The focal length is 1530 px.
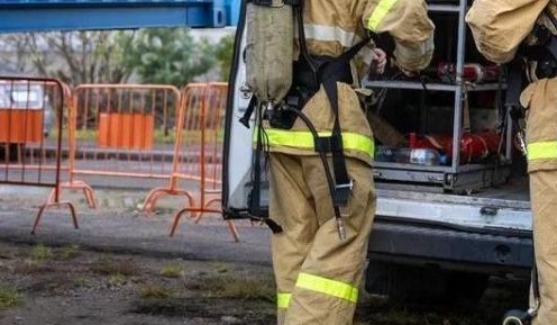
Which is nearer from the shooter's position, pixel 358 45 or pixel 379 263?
pixel 358 45

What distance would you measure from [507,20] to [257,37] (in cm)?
109

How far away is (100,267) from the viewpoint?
28.9 feet

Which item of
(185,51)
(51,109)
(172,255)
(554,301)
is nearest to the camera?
(554,301)

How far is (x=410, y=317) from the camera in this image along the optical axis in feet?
23.9

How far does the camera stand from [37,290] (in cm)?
807

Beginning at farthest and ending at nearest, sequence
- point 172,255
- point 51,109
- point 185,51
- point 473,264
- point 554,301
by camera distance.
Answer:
point 185,51
point 51,109
point 172,255
point 473,264
point 554,301

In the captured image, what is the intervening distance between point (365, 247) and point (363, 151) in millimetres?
371

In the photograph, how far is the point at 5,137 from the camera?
11.0 meters

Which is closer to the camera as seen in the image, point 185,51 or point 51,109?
point 51,109

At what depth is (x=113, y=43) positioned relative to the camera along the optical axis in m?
20.4

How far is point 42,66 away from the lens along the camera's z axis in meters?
20.0

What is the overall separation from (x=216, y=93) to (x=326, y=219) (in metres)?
5.66

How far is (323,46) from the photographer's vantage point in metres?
5.80

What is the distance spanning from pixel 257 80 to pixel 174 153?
5.65m

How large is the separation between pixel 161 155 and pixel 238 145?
5335 mm

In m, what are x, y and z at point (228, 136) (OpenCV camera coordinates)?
(-0.21, -0.11, 6.43)

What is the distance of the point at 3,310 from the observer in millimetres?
7494

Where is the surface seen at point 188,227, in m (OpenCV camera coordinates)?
(-0.64, 0.46, 10.89)

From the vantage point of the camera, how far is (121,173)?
11.6 metres

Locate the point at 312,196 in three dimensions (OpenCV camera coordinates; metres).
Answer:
(0.13, 0.13, 5.89)

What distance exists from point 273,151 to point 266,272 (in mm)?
2904

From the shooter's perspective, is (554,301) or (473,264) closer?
(554,301)
